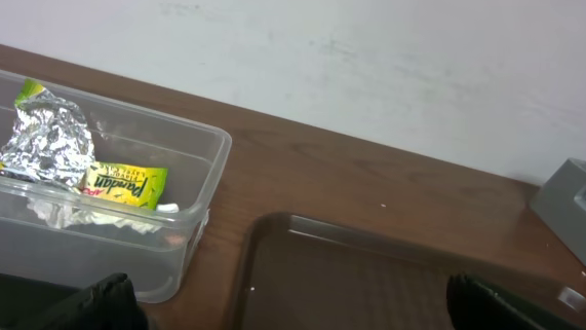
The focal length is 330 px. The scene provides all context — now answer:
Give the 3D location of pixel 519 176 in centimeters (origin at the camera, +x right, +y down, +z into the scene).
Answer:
(45.7, 2.3, 67.0)

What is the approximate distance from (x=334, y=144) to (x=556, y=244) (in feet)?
1.23

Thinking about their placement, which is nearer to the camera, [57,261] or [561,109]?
[57,261]

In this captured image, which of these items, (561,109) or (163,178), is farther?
(561,109)

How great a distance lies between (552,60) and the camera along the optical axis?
56.1 cm

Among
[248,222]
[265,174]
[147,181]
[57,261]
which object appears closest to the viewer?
[57,261]

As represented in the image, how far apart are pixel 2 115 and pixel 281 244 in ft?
0.98

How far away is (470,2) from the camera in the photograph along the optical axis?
52.2 cm

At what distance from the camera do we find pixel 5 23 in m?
0.54

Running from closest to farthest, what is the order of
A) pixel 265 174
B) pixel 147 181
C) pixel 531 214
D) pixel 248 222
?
pixel 147 181 < pixel 248 222 < pixel 265 174 < pixel 531 214

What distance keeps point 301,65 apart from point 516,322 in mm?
543

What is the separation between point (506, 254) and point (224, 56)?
1.701ft

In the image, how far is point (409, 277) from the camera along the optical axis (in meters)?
0.35

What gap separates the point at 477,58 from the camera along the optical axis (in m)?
0.56

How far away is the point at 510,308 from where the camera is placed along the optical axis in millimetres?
70

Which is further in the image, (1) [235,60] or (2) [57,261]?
(1) [235,60]

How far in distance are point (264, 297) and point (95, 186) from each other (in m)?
0.18

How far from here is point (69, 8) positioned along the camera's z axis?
531 millimetres

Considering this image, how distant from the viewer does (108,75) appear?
571mm

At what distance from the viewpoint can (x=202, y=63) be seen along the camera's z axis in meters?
0.57

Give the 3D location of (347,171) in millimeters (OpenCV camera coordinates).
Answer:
(84, 10, 517)

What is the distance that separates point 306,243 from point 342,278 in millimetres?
53

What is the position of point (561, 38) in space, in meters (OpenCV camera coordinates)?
(0.437, -0.205, 0.545)
